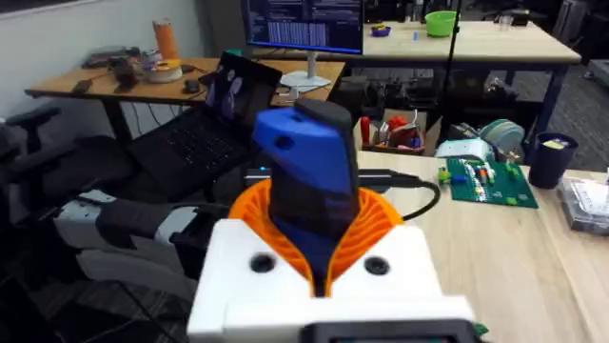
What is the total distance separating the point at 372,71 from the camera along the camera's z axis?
3.314 metres

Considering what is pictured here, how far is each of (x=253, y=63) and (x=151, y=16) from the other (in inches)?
95.64

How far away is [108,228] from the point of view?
0.405 metres

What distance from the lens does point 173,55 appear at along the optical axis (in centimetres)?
206.7

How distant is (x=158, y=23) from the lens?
1997 millimetres

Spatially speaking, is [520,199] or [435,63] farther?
[435,63]

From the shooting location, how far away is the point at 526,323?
0.486 metres

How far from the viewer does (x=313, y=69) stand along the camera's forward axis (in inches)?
65.69

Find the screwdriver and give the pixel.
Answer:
(309,171)

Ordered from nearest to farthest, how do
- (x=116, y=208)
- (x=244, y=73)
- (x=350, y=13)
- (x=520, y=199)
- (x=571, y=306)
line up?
(x=116, y=208), (x=571, y=306), (x=520, y=199), (x=244, y=73), (x=350, y=13)

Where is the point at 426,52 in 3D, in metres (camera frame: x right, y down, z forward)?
(0.713, -0.687, 2.103)

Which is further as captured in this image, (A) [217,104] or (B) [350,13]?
(B) [350,13]

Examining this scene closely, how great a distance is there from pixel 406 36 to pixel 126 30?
2088 mm

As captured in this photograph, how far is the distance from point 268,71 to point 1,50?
177.8 cm

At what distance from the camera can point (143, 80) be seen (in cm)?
191.8

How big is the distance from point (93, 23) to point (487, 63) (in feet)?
8.312

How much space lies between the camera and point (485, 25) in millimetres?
2637

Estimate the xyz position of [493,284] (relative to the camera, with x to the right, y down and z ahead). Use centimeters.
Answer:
(28.9, 18.5, 54.4)
